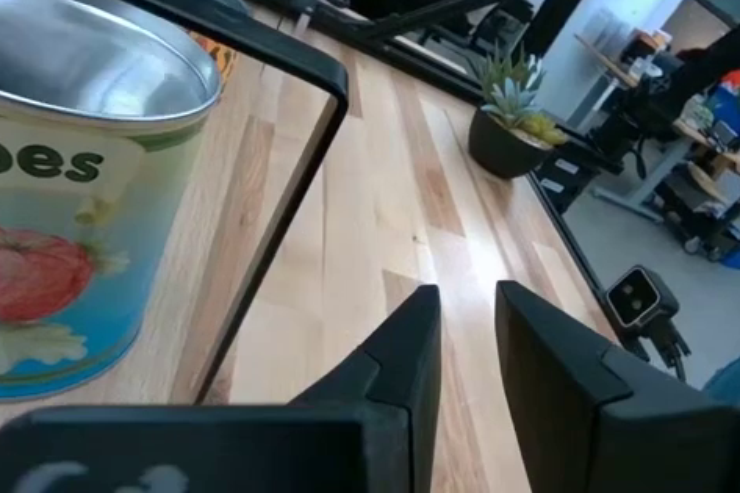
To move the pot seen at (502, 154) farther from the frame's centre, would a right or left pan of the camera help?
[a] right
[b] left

[b]

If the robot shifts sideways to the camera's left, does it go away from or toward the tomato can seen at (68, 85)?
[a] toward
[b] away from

[a]

